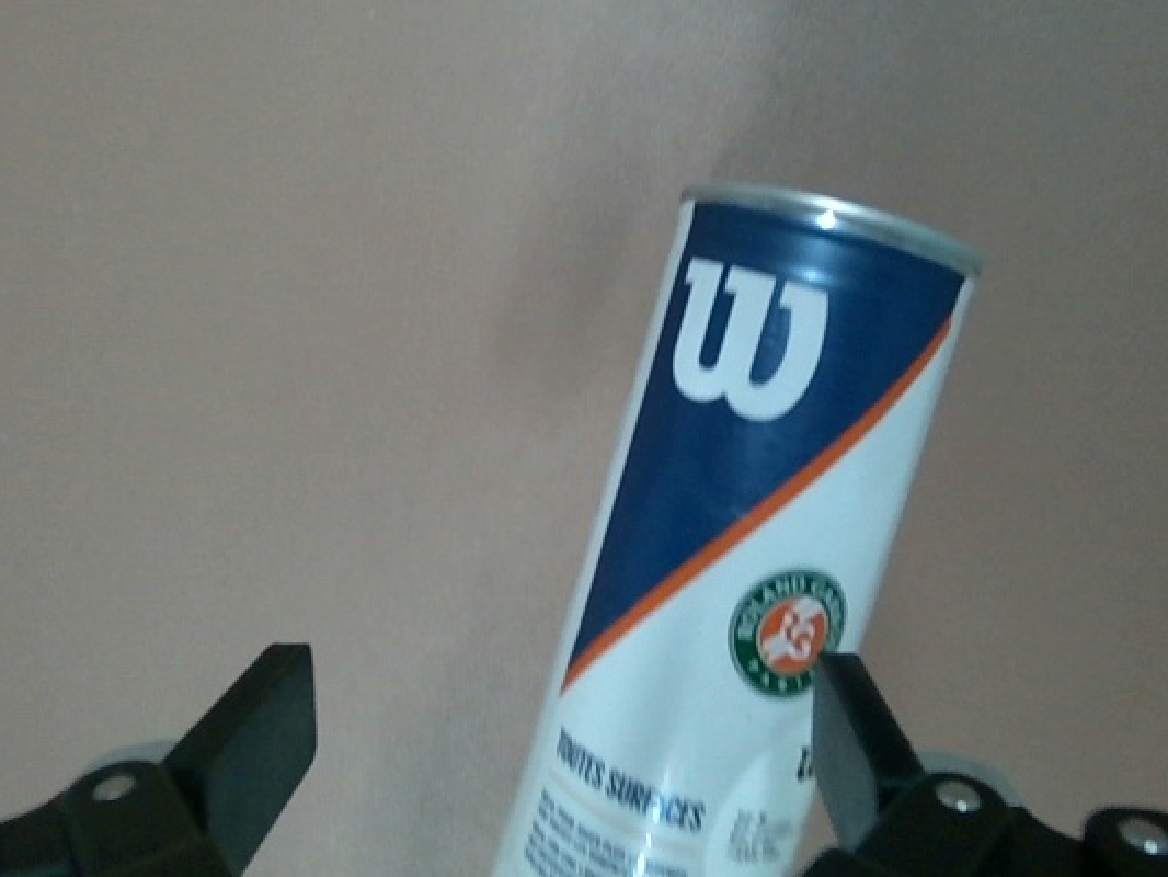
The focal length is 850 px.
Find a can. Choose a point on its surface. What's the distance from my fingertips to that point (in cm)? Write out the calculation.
Where the fingertips would meet: at (564, 700), depth: about 16.4 cm
Can: at (809, 310), depth: about 18.1 cm
Forward = object depth - fingertip depth = 18.1 - 16.4 = 1.7 cm
Right of the fingertips: about 5.1 cm
Down from the fingertips: about -7.7 cm
Total distance = sqrt(forward^2 + right^2 + down^2) = sqrt(1.7^2 + 5.1^2 + (-7.7)^2) = 9.4 cm
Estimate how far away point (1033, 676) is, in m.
0.25
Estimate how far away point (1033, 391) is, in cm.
25.0
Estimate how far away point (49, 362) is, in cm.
26.8
